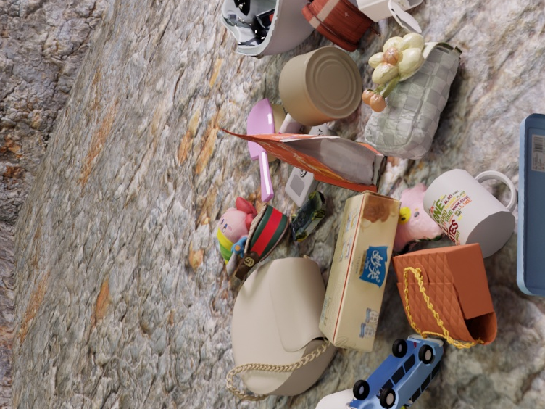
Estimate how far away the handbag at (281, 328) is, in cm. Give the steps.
Edge pixels: (281, 258), (281, 396)
Physical size ≈ 22.8 cm
Apparent size = 396 - 258 = 138 px
Focal length ≈ 670 px
Depth = focal length * physical size / apparent size = 670 * 22.8 / 138 = 110.7 cm
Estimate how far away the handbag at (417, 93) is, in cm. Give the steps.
Edge pixels: (432, 41), (390, 156)
Physical size ≈ 17.5 cm
Apparent size = sqrt((432 - 390)^2 + (156 - 41)^2) = 122 px
Depth = focal length * physical size / apparent size = 670 * 17.5 / 122 = 96.1 cm
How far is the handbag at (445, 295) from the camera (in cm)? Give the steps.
Edge pixels: (435, 248), (457, 348)
Physical size ≈ 12.4 cm
Apparent size = sqrt((457 - 435)^2 + (348 - 248)^2) = 102 px
Depth = focal length * physical size / apparent size = 670 * 12.4 / 102 = 81.5 cm
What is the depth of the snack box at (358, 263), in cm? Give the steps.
Edge pixels: (374, 193), (343, 348)
Physical size ≈ 22.5 cm
Apparent size = sqrt((374 - 343)^2 + (348 - 193)^2) = 158 px
Depth = focal length * physical size / apparent size = 670 * 22.5 / 158 = 95.4 cm
